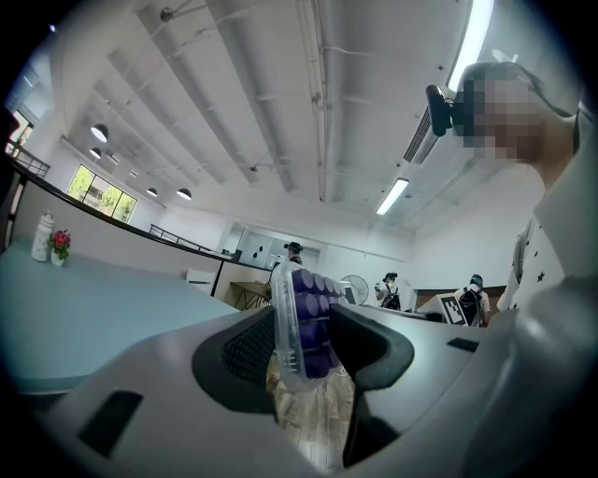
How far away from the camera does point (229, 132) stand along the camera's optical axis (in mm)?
2681

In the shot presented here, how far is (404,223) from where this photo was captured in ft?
11.095

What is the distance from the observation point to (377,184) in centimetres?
278.5

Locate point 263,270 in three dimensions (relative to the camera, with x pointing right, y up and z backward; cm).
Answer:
(-68.9, -66.3, -266.8)

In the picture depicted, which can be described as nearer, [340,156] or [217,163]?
[340,156]

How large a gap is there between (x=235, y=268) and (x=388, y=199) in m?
2.723

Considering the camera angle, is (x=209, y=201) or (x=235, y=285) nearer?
(x=235, y=285)

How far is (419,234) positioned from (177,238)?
7.755 meters

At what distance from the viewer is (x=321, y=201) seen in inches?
154.94

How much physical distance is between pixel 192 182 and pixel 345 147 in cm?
562.5

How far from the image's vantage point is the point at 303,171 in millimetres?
3384

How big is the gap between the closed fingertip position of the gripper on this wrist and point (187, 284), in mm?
1235

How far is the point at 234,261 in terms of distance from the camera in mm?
1750

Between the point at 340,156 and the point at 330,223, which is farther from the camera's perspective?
the point at 330,223

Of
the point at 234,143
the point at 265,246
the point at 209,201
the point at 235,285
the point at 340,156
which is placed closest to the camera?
the point at 235,285

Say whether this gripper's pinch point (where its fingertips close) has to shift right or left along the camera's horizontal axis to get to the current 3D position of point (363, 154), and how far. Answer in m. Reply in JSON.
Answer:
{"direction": "right", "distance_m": 1.192}

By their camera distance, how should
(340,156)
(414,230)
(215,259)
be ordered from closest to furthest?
(215,259), (340,156), (414,230)

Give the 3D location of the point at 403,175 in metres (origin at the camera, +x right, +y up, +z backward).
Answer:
(1.813, 1.059, -2.031)

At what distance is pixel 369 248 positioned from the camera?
346.0 cm

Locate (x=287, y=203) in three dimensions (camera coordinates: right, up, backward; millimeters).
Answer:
(-364, 990, -4219)

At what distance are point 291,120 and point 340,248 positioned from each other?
121.83 inches

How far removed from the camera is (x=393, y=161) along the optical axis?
2.173 m

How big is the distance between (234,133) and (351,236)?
12.798 feet

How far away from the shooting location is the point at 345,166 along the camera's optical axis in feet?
9.033

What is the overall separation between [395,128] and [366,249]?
9.061ft

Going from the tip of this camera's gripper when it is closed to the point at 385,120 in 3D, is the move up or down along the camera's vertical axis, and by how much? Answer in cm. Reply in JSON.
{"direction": "up", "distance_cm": 180.4}

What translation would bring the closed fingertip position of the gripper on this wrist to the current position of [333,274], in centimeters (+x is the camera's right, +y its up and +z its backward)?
(85.1, -92.9, -335.6)
